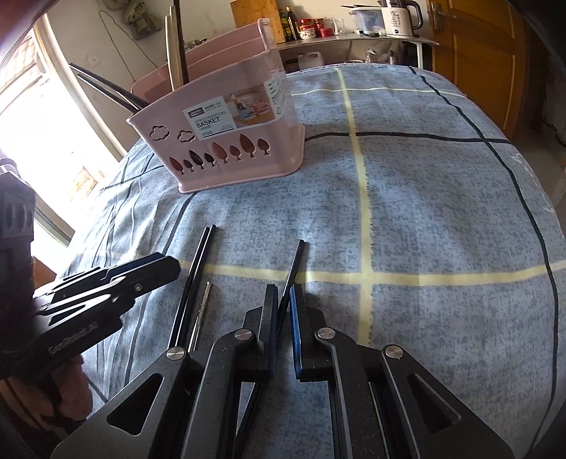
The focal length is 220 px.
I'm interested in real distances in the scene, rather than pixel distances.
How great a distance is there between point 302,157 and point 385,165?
7.8cm

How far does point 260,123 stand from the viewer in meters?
0.16

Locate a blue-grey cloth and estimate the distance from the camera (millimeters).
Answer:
(423, 212), 128 millimeters

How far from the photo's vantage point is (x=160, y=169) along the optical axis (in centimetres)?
28.3

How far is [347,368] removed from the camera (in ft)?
0.19

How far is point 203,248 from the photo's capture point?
16.8 centimetres

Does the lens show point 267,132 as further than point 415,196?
Yes

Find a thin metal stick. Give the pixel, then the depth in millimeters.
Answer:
[203,304], 141 millimeters

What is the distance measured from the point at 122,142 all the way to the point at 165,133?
141.0cm

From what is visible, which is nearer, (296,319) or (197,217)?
(296,319)

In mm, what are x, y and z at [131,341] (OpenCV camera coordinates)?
(-130, 91, 140)

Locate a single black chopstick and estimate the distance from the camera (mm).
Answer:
(296, 261), 139 mm

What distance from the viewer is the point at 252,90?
131mm

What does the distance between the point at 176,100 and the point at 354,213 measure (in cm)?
16.5

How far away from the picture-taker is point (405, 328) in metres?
0.10

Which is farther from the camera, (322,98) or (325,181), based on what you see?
(322,98)

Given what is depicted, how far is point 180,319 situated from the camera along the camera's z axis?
14.1 cm

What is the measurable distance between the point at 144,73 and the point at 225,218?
174.4 cm

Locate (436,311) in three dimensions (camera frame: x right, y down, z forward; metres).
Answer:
(0.087, 0.042, 0.094)

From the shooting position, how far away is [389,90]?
9.79 inches
